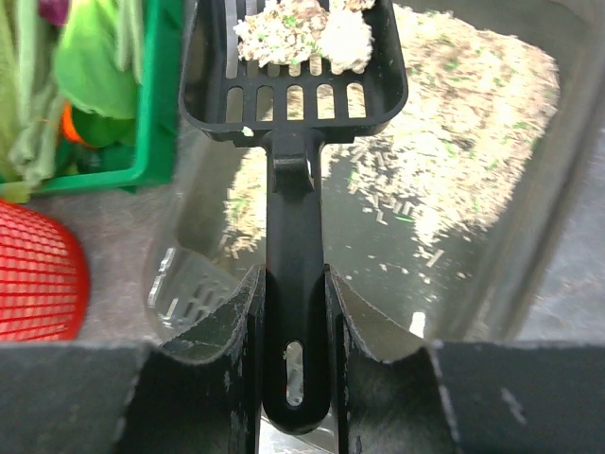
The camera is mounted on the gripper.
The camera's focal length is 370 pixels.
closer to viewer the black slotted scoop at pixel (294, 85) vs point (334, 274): Point (334, 274)
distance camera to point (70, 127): 35.3 centimeters
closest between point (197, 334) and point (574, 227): Point (197, 334)
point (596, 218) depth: 27.9 centimeters
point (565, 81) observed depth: 27.8 centimeters
